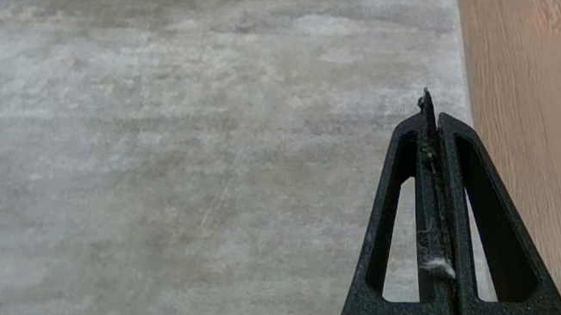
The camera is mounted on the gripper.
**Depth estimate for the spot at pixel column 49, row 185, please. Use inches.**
41.6 in

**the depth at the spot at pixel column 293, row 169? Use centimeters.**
100.0 cm

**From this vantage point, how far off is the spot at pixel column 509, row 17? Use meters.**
1.228 m

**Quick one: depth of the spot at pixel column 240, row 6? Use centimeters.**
136.2 cm

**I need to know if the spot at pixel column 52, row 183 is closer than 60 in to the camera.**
Yes

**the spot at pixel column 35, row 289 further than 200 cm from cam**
No

